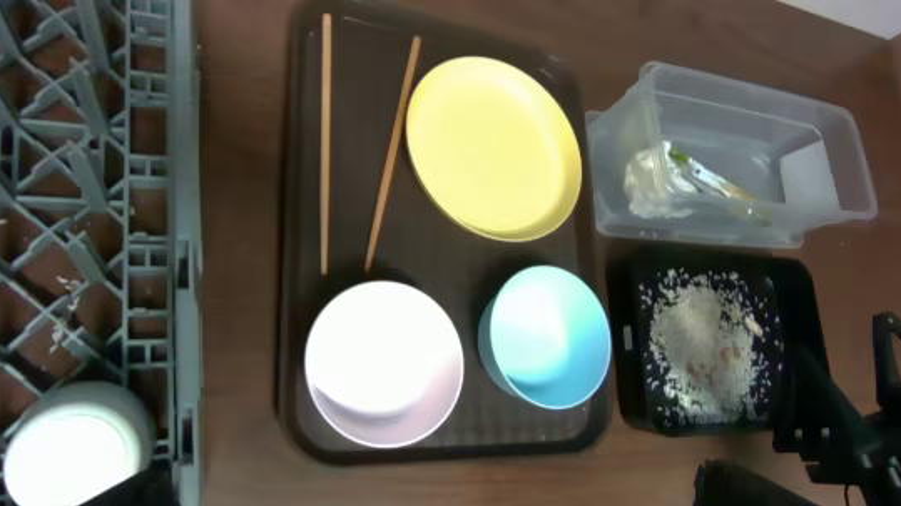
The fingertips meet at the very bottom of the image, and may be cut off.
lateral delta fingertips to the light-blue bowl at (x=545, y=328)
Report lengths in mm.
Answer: Looks like 106 mm to the right.
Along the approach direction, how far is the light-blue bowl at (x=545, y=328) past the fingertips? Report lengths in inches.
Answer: Around 14.3 in to go.
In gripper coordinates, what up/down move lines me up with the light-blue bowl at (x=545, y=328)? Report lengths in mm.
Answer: Go 168 mm down.
